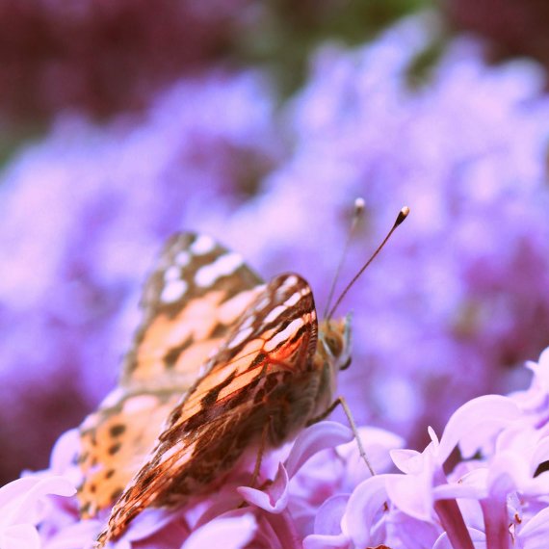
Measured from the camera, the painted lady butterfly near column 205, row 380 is 5.6 inches away.
